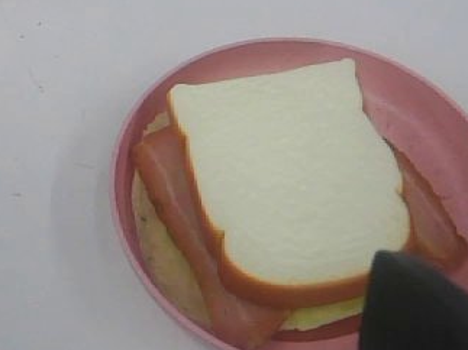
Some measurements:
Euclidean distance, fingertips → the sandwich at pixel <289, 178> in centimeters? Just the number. 25.1
